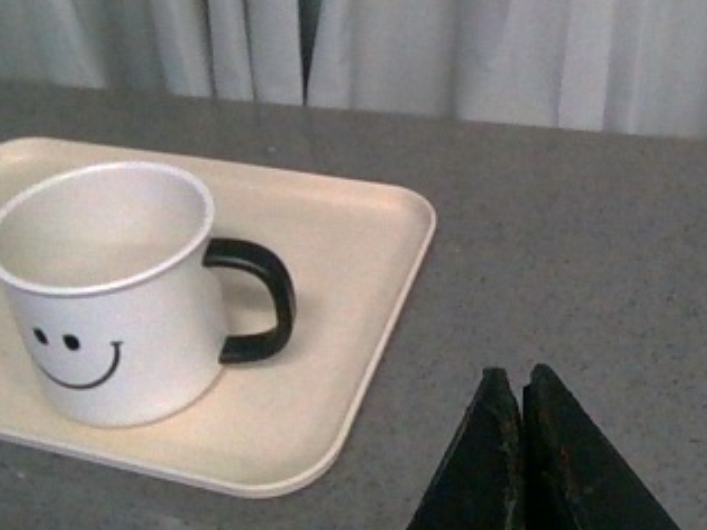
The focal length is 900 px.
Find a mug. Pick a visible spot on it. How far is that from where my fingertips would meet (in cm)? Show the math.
Where the fingertips would meet: at (517, 393), depth ≈ 10.0 cm
Mug: at (115, 299), depth ≈ 35.2 cm
Forward = object depth - fingertip depth = 35.2 - 10.0 = 25.2 cm
Right of the fingertips ≈ -13.9 cm
Down from the fingertips ≈ 2.0 cm
Total distance = √(forward² + right² + down²) = √(25.2² + (-13.9)² + 2.0²) = 28.8 cm
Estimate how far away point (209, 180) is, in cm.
57.7
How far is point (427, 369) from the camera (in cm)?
43.4
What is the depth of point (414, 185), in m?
0.576
